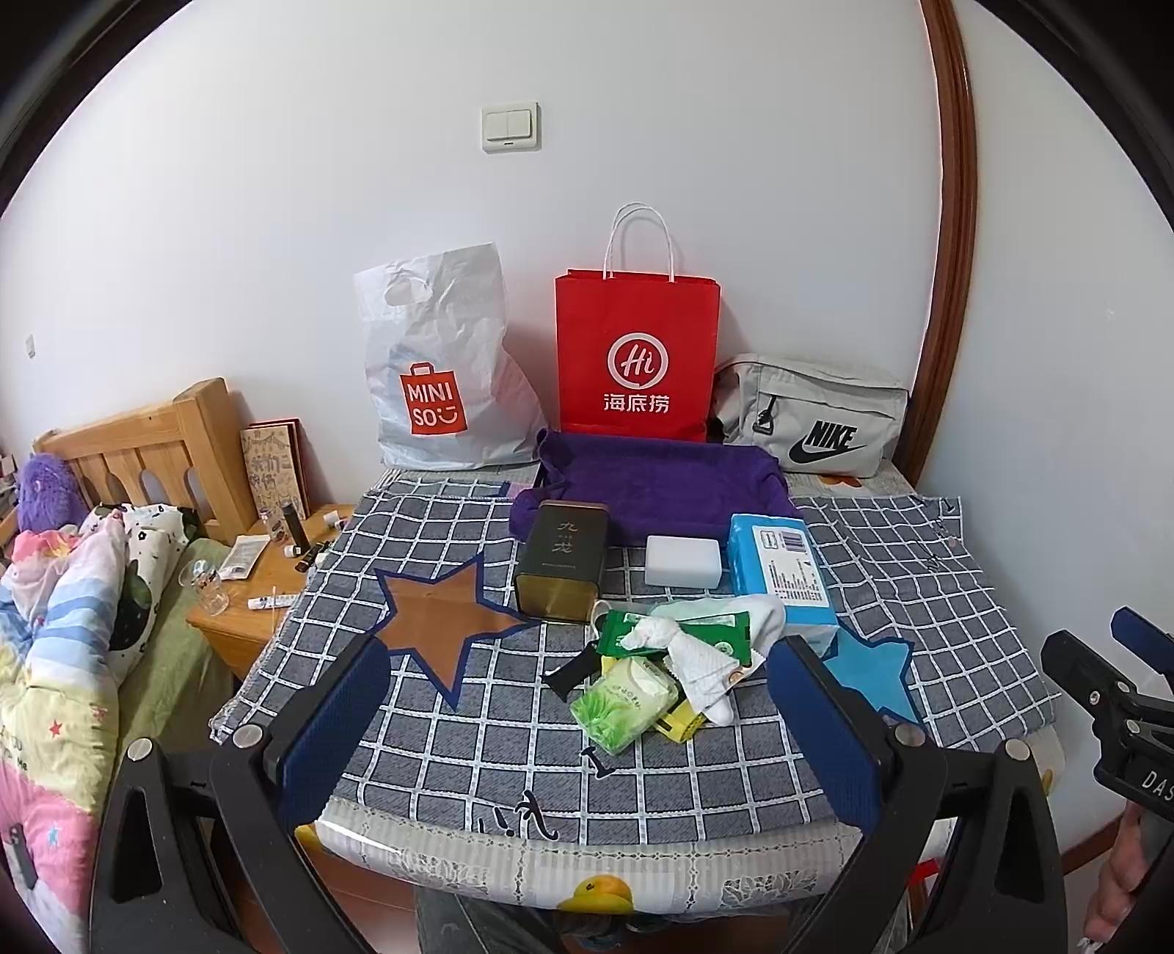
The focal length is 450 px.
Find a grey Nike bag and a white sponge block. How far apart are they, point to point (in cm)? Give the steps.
Grey Nike bag: at (815, 418), depth ≈ 62.3 cm
White sponge block: at (682, 561), depth ≈ 46.6 cm
Gap in the image plane ≈ 32.4 cm
Depth gap = 62.3 - 46.6 = 15.7 cm
Straight-line distance = sqrt(gap in the image plane^2 + depth gap^2) = sqrt(32.4^2 + 15.7^2) = 36.0 cm
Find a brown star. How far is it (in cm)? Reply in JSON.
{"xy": [447, 624], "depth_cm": 42.6}
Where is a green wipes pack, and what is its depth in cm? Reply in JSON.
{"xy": [708, 630], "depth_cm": 35.6}
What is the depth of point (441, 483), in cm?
62.7
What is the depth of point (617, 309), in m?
0.570
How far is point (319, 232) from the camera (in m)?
0.585
